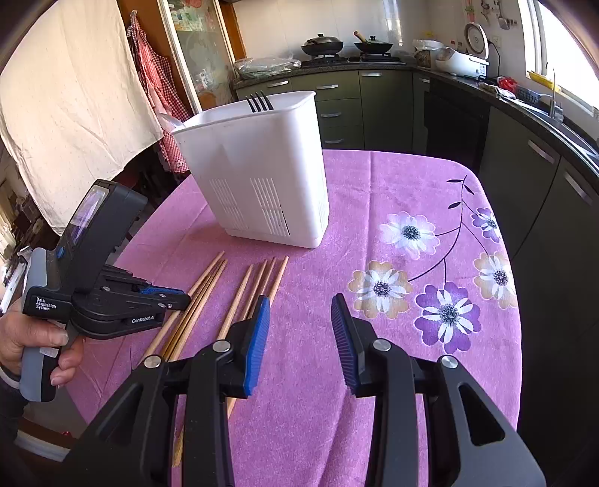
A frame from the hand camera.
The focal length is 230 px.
Question: Determine the distance from the holder @ [259, 168] to the chopsticks @ [265, 280]. Use cm. No need to be exact. Don't use digits.
Answer: Eleven centimetres

Question: what's the real distance the black fork @ [259, 102] to pixel [188, 103]
Use cm. No need to be exact. Don't use digits.
Answer: One hundred eight centimetres

Question: I'd like to know the distance between pixel [121, 320] and pixel [237, 283]. Use cm. No need to be exact. Don't use digits.
Answer: Fourteen centimetres

Question: depth of the chopsticks @ [265, 280]
Use cm. No need to be exact. Don't use digits.
Answer: Twenty-four centimetres

Question: What depth would a depth sensor at the camera report for the black fork @ [259, 102], in cm? No need to be exact. Don't use digits.
Answer: Nineteen centimetres

Question: Between pixel [212, 327] and pixel [121, 320], what's closest to the camera?
Answer: Pixel [121, 320]

Question: How far is pixel [237, 283] from where the picture was taken, in cm? No need to be exact. Don't use digits.
Answer: Twenty-five centimetres

